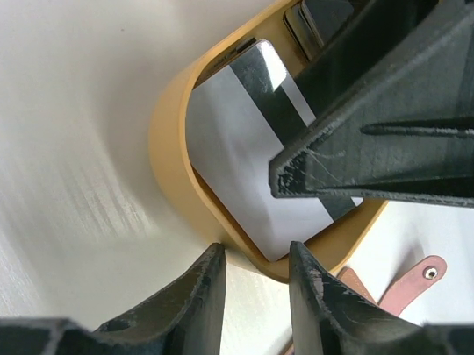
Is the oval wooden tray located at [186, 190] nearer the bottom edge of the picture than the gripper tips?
No.
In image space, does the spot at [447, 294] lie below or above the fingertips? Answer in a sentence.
The spot at [447, 294] appears below the fingertips in the shot.
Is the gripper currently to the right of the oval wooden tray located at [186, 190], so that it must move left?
Yes
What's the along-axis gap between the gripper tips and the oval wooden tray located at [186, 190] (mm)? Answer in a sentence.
Along the gripper's pointing direction, the oval wooden tray located at [186, 190] lies ahead of the fingertips by 8 millimeters.
